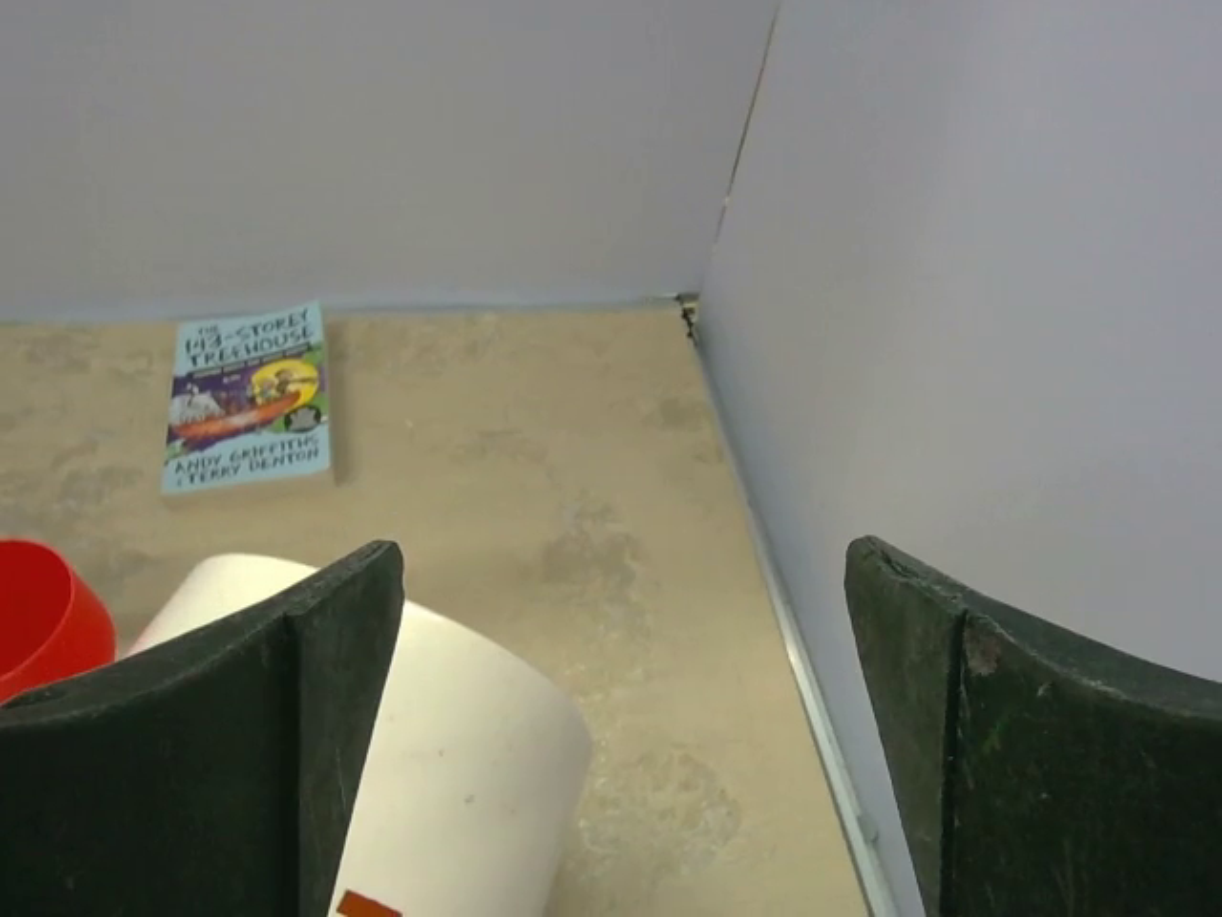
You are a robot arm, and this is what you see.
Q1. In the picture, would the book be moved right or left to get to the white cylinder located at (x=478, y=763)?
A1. right

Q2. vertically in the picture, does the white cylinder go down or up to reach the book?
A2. up

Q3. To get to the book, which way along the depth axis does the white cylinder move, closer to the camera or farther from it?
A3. farther

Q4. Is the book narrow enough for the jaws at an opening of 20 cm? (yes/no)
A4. yes

